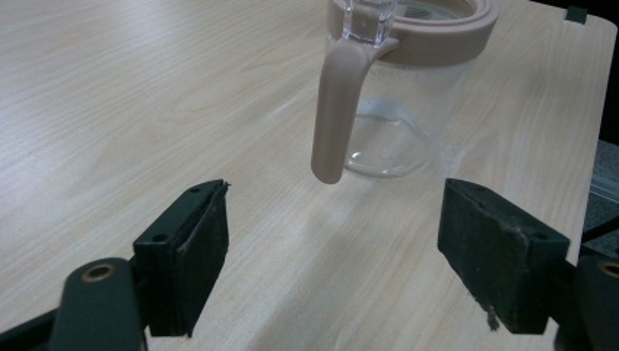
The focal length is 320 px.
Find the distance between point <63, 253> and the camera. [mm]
around 156 millimeters
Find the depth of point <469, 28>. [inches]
around 5.1 inches
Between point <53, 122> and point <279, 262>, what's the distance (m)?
around 0.192 meters
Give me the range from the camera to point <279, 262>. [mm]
around 159 millimeters
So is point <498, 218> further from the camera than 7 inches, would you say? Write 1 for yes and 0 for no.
0
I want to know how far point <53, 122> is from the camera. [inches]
around 8.6 inches
